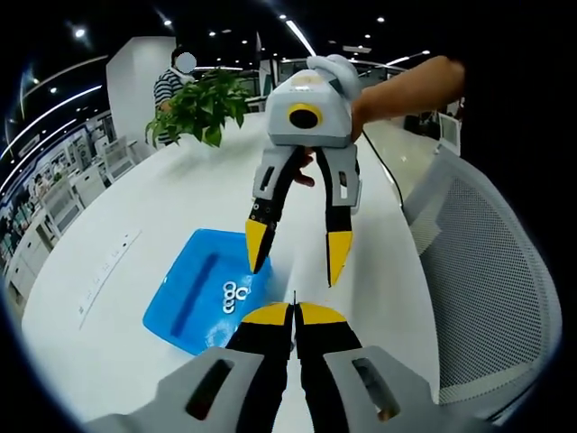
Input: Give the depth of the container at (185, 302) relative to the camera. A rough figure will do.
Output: About 215 millimeters.
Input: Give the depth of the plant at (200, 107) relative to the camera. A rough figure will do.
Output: About 452 millimeters.
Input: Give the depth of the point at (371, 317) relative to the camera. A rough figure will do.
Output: About 198 millimeters.
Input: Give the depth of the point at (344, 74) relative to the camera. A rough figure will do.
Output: About 117 millimeters.
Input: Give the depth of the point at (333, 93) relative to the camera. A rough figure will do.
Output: About 116 millimeters.
